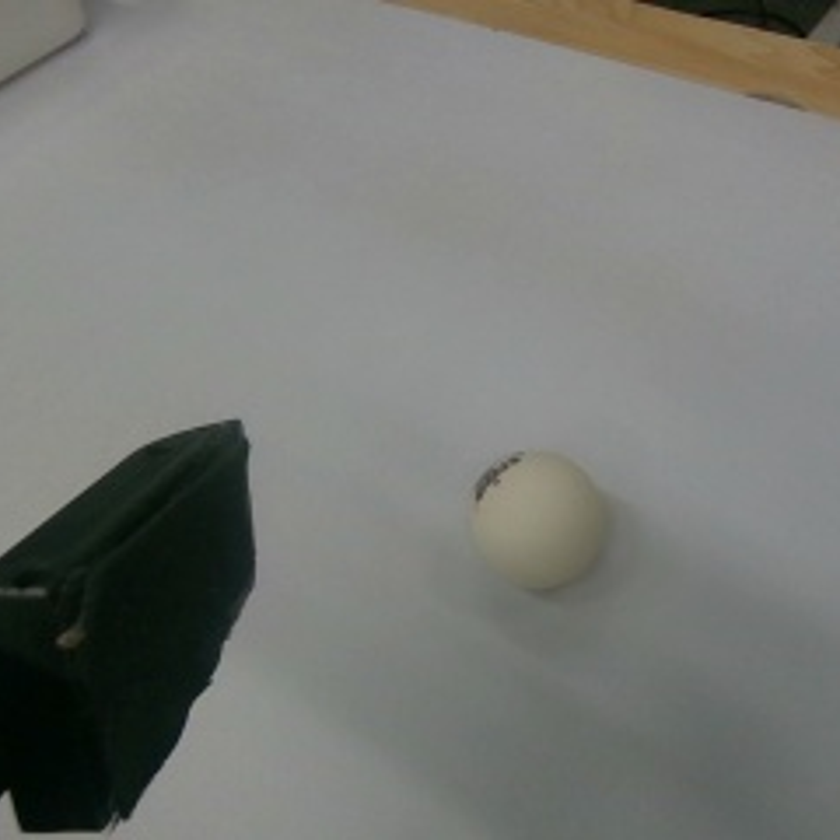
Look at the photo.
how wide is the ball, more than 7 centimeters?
no
